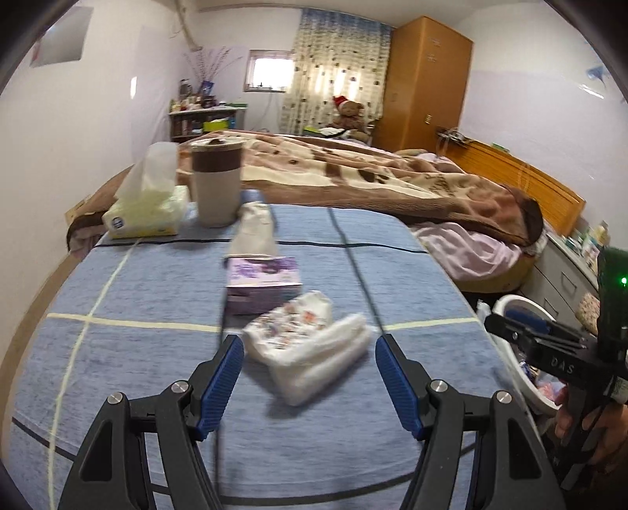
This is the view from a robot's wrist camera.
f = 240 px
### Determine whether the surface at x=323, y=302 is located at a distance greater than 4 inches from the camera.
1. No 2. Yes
2. Yes

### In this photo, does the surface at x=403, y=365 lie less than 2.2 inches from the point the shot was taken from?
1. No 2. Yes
1. No

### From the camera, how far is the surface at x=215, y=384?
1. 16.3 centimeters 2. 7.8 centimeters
2. 7.8 centimeters

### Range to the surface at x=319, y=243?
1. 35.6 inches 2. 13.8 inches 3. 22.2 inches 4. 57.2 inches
2. 13.8 inches

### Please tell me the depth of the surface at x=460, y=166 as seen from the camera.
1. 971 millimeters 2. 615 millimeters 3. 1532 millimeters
3. 1532 millimeters

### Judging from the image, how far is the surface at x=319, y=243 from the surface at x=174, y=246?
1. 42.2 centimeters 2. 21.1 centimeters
2. 21.1 centimeters

